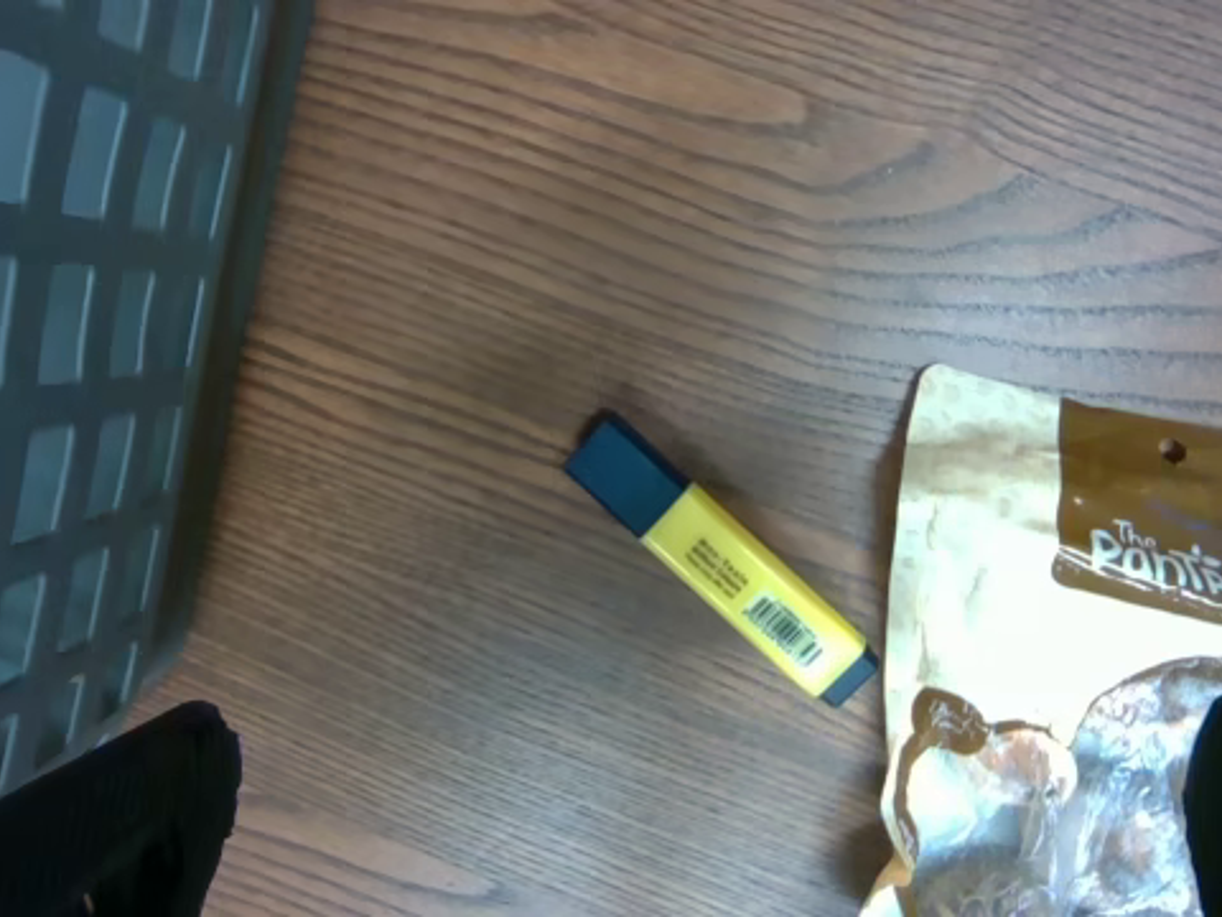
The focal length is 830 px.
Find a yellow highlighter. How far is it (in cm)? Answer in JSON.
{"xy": [625, 472], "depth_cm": 25.2}
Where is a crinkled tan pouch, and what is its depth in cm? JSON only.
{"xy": [1157, 564], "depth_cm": 22.5}
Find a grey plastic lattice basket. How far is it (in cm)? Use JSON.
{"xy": [75, 118], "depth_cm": 16.0}
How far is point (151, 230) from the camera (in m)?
0.194
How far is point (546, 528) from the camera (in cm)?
27.4
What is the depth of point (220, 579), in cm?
28.7
